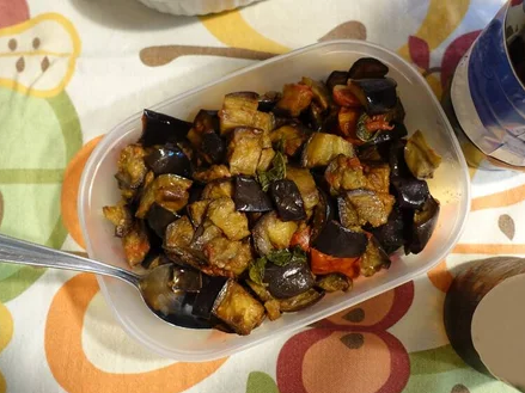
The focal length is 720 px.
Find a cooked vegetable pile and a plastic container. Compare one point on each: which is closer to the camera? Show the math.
Cooked vegetable pile: at (274, 197), depth: about 32.2 cm
Plastic container: at (261, 84), depth: about 36.2 cm
Compare the depths: 32.2 < 36.2
Closer: cooked vegetable pile
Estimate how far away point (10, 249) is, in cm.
31.4
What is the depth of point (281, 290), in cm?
31.9
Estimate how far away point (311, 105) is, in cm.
34.3
